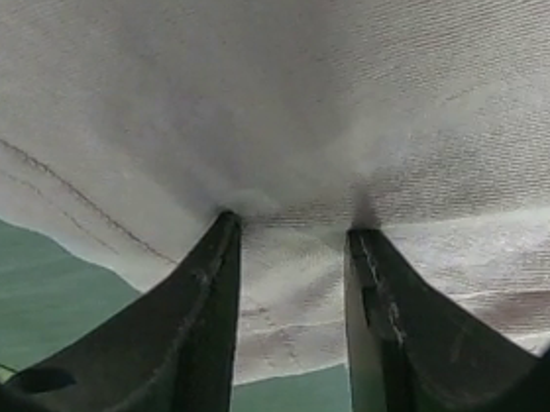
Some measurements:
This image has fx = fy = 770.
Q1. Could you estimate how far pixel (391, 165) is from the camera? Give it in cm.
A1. Roughly 13.0 cm from the viewpoint.

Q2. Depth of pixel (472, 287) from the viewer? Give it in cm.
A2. Looks like 16.6 cm.

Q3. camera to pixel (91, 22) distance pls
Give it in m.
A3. Estimated at 0.110 m.

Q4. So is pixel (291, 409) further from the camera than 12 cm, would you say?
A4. yep

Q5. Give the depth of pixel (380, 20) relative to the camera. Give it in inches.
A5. It's 4.0 in away.

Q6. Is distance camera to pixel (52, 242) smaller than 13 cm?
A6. nope

